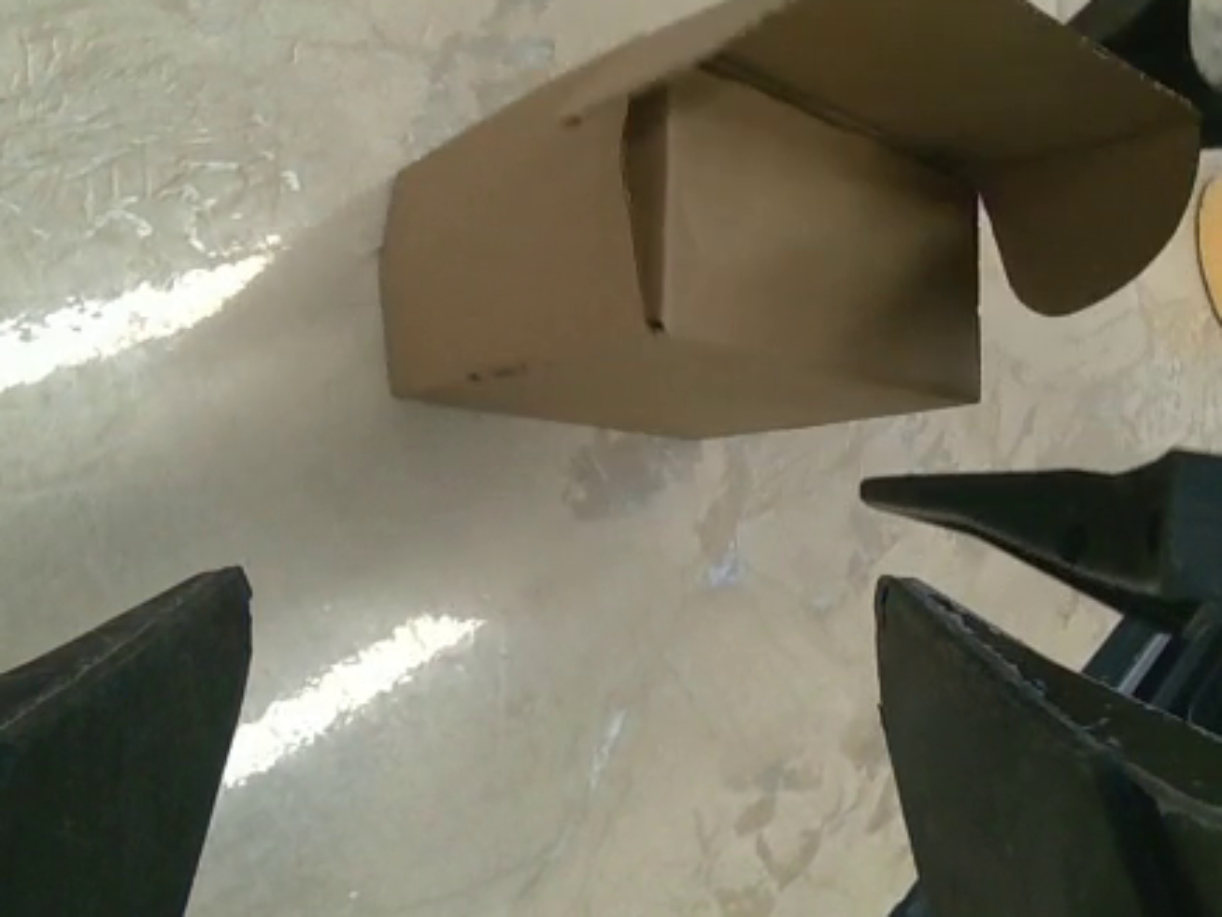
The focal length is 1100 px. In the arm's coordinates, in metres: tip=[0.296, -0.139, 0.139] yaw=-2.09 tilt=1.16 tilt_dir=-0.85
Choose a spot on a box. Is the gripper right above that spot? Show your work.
Box: at (707, 236)
Spot straight below the gripper: (237, 616)
Error right in the picture ≈ 0.053 m
Error up in the picture ≈ 0.072 m
Picture right, in the arm's axes = (cos(yaw), sin(yaw)) = (cos(-2.09), sin(-2.09)) = (-0.496, -0.868)
Picture up, in the arm's axes = (-sin(yaw), cos(yaw)) = (0.868, -0.496)
Move = error right × picture right + error up × picture up = 0.053 × (-0.496, -0.868) + 0.072 × (0.868, -0.496) = (0.036, -0.082) m
Target = tip + move = (0.296, -0.139) + (0.036, -0.082) = (0.332, -0.221) m
Distance to move = √(0.036² + (-0.082)²) = 0.090 m
Lined up (within 0.02 m)? 0.090 ≥ 0.02, so no
